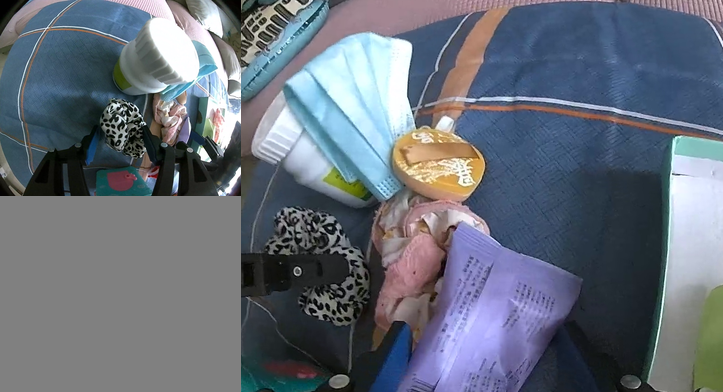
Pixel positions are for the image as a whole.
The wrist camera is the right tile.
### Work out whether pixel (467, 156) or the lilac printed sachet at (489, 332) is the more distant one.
pixel (467, 156)

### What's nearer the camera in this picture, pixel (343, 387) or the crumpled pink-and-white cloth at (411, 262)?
pixel (343, 387)

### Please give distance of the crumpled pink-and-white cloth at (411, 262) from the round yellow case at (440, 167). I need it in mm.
roughly 50 mm

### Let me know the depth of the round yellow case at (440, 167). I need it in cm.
roughly 14.3 cm

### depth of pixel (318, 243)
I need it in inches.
roughly 6.2 in

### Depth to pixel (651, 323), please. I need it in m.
roughly 0.098 m

